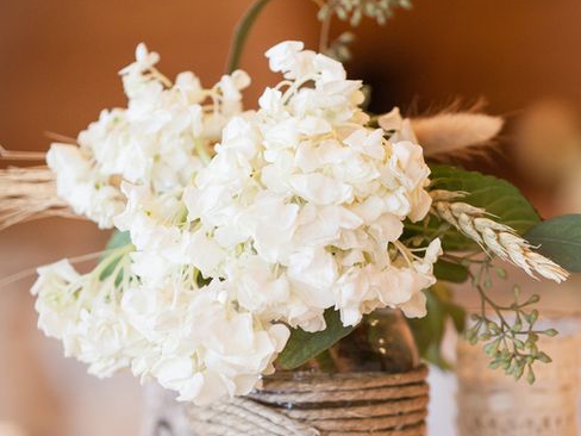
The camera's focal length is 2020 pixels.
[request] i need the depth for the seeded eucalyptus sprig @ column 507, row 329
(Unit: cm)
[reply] roughly 73.8 centimetres
